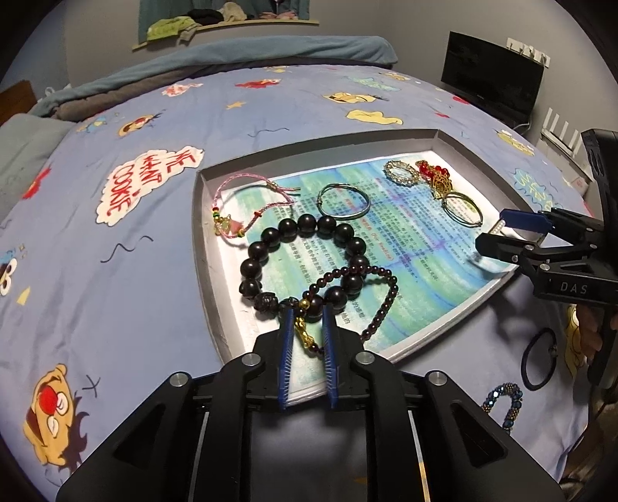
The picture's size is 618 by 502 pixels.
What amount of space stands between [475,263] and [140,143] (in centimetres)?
49.1

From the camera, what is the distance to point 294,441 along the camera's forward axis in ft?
0.305

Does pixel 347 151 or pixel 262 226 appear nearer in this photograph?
pixel 262 226

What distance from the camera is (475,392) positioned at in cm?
10.1

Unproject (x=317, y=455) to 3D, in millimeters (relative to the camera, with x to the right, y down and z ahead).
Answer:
(4, 100, 88)

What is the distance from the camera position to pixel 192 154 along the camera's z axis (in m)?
0.261

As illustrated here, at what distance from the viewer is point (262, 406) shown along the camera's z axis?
0.206 ft

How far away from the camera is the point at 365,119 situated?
1.101 feet

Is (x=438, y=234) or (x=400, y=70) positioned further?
(x=400, y=70)

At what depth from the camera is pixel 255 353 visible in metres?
0.084

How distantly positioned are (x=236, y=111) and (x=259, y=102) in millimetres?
65

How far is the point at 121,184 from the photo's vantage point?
0.224 m

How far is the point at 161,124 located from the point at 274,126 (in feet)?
0.849

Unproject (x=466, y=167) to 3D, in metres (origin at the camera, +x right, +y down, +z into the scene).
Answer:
(0.192, -0.106, 0.230)

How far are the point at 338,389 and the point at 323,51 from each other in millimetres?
1181

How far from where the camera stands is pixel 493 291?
0.112 meters

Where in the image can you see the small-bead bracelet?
(381, 297)

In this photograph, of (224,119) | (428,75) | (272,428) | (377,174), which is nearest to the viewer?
(272,428)

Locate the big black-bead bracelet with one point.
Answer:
(304, 224)
